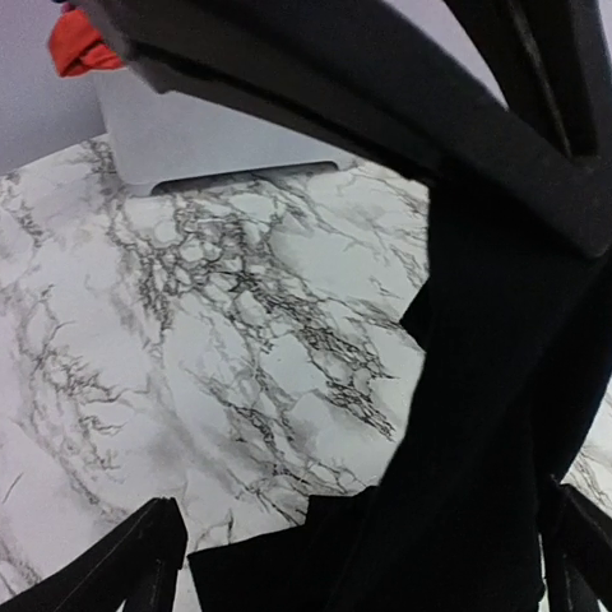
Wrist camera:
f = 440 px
**Question:** tell me up or down in the wrist image to point at the cloth @ 78,51
Answer in a sentence.
**Answer:** Pointing the TCP at the cloth @ 78,51 means moving it in the image up.

**Question:** How far must you still advance to be level with the cloth @ 78,51? Answer in a sentence.
**Answer:** The remaining forward travel before the fingers are even with the cloth @ 78,51 is 27.7 centimetres.

**Question:** Left or right: where is the cloth @ 78,51 relative to the jaws? Answer in a sentence.
**Answer:** The cloth @ 78,51 is positioned to the gripper's left.

